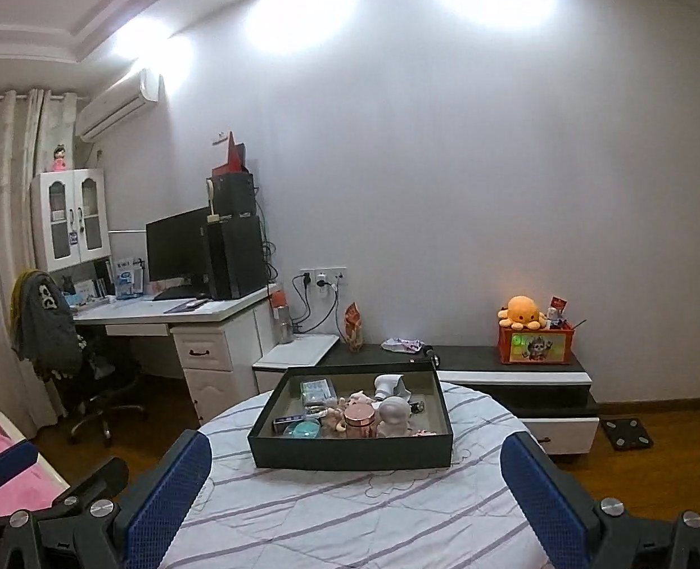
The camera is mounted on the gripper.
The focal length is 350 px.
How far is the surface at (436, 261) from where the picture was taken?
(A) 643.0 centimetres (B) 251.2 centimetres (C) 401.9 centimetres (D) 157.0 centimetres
D
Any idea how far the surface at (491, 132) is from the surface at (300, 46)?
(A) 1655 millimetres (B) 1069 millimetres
B
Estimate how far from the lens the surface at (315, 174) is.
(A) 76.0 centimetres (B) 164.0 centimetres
B
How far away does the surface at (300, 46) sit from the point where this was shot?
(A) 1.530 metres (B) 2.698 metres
A
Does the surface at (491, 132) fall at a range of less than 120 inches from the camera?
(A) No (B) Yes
B
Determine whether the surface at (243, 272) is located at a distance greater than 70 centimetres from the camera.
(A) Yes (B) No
A
